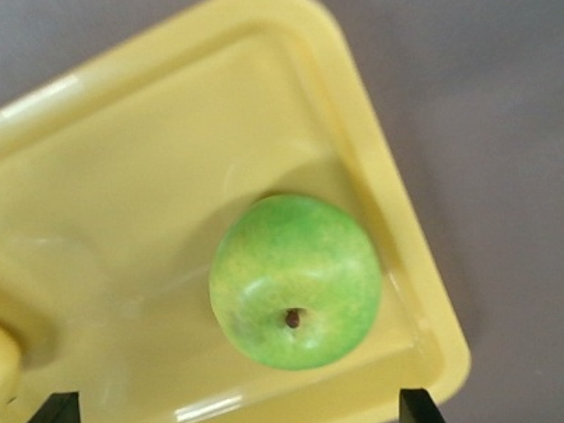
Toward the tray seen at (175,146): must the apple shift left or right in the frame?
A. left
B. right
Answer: A.
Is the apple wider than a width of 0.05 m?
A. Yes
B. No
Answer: A.
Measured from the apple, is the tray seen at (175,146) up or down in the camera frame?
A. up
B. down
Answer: A.
